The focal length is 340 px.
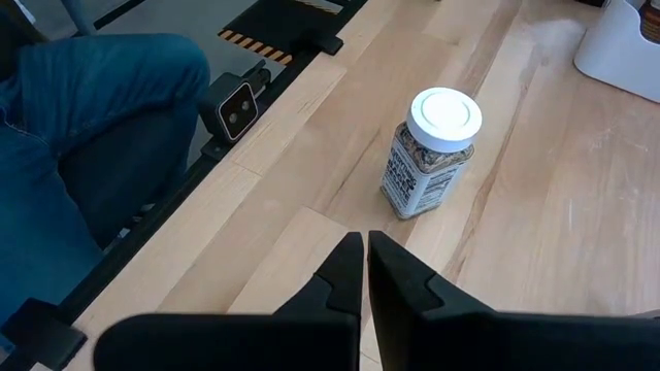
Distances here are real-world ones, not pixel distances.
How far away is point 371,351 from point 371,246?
17.6 centimetres

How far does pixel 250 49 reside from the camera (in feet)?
5.518

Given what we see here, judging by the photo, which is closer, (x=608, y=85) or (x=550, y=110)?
(x=550, y=110)

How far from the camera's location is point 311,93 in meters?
0.361

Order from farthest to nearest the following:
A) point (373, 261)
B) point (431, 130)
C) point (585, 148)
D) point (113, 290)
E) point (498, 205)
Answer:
point (585, 148) > point (498, 205) > point (113, 290) > point (431, 130) > point (373, 261)

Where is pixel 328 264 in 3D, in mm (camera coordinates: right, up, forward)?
(-1, -18, 79)

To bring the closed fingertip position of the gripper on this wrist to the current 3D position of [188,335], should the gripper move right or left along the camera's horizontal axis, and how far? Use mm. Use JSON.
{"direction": "left", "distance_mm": 26}

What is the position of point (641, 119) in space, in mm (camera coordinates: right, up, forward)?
(329, 72, 348)

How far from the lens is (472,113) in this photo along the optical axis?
205mm

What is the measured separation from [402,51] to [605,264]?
295mm

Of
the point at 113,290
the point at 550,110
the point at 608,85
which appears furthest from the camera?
the point at 608,85

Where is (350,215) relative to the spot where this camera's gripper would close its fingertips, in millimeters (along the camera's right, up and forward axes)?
(6, -6, 178)

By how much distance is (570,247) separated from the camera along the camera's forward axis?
27.5 cm

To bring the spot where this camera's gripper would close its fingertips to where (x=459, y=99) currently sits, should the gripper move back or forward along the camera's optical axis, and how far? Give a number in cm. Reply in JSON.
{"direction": "forward", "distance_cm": 10.2}

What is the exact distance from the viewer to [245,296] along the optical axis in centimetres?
25.2

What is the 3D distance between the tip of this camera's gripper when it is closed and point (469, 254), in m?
0.196

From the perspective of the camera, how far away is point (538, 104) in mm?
357

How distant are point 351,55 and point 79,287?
34.8 cm

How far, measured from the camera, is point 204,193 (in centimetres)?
29.7

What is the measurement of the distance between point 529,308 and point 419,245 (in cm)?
9.3

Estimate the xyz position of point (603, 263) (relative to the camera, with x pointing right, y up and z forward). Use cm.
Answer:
(22.3, -6.2, 26.8)

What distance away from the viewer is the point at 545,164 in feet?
1.042

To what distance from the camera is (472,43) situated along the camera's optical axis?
1.335 feet

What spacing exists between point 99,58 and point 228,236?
15.41 inches

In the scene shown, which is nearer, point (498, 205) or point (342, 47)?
point (498, 205)

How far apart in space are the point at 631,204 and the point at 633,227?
23mm

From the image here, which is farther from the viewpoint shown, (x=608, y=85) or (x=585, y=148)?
(x=608, y=85)
